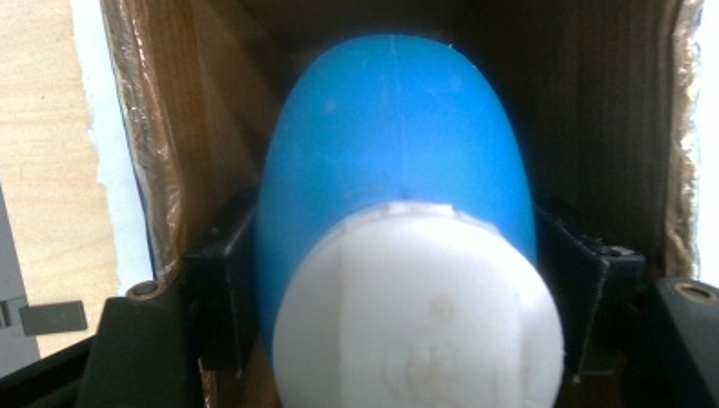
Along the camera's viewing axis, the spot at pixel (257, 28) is 15 centimeters out.
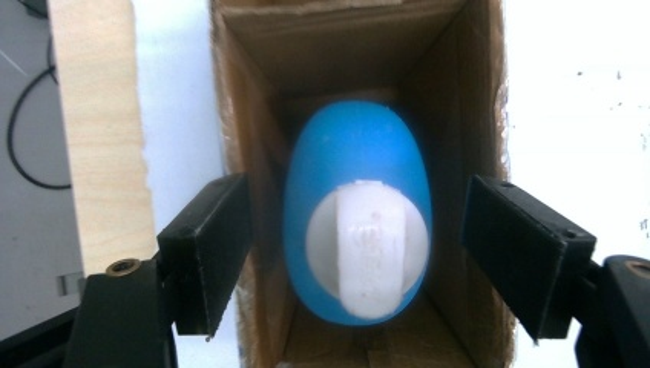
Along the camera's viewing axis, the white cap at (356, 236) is 8 centimeters out.
